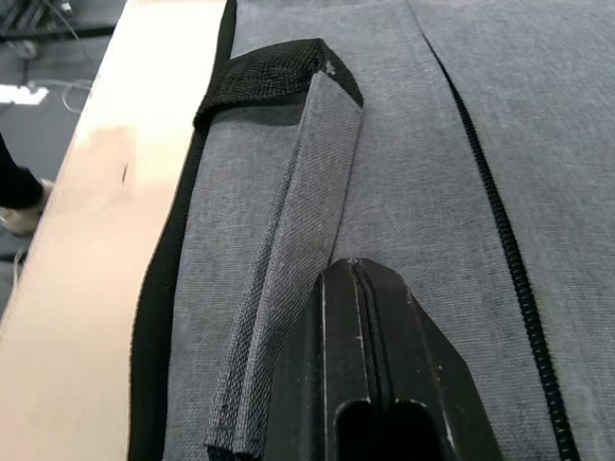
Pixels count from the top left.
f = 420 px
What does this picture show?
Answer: A black gripper is by a grey and black strap on a grey fabric item with black trim, which rests on a pale wooden surface.
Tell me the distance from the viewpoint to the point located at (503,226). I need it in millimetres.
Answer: ~95 millimetres
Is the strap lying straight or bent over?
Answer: Bent over
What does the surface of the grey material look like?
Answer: It has a woven fabric texture with a mottled, heathered grey look.
